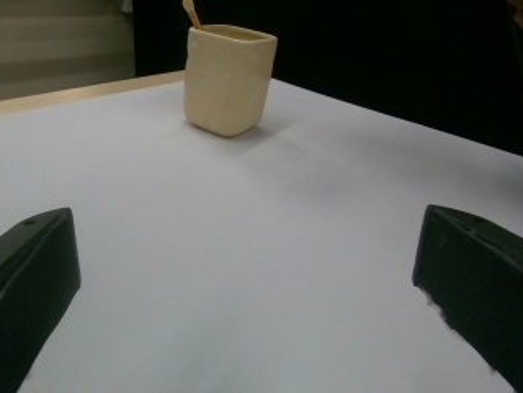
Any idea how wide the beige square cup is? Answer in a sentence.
Measured across, the beige square cup comes to 9.3 cm.
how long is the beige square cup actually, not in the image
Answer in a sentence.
End to end, the beige square cup spans about 13.6 cm.
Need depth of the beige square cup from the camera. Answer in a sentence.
Relative to the camera, the beige square cup sits at a depth of 36.4 cm.
